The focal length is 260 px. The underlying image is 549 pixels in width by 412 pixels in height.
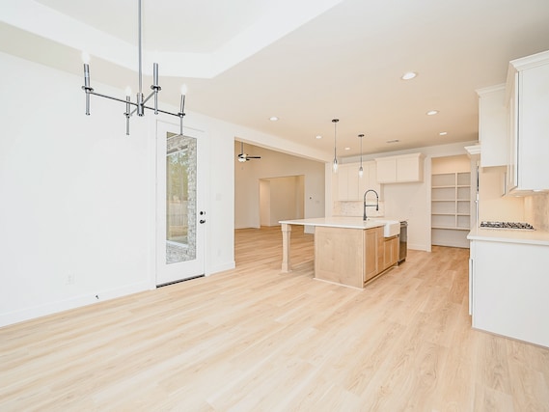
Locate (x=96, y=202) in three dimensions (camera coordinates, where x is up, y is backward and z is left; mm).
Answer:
(45, -3029, 2111)

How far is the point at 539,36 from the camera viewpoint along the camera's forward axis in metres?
2.28

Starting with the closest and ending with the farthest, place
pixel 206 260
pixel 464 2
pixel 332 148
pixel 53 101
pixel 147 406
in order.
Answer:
pixel 147 406, pixel 464 2, pixel 53 101, pixel 206 260, pixel 332 148

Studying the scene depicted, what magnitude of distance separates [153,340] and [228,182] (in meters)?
2.88

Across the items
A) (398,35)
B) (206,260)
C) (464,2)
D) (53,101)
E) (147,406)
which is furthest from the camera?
(206,260)

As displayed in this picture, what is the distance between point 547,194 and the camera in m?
2.88

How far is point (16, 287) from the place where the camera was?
250cm

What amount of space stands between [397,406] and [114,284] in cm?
319

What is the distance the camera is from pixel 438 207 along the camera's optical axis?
7.02 meters

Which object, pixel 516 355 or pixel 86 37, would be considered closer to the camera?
pixel 516 355

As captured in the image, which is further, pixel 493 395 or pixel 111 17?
pixel 111 17

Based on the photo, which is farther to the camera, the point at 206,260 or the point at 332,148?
the point at 332,148

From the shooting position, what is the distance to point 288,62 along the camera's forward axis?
262cm

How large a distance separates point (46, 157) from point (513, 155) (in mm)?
4462

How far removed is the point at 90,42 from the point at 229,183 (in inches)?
104

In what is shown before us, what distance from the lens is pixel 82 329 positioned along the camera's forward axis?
7.84 ft

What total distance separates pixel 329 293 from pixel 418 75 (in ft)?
9.09

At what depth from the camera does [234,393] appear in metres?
1.60

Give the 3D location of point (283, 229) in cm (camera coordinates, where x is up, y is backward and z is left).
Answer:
(-40, -444, -14)

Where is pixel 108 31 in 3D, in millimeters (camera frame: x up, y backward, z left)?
(1732, -2547, 1649)

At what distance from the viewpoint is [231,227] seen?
4.67 metres

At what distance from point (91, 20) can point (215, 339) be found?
3132 millimetres

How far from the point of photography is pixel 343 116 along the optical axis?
4.31 m
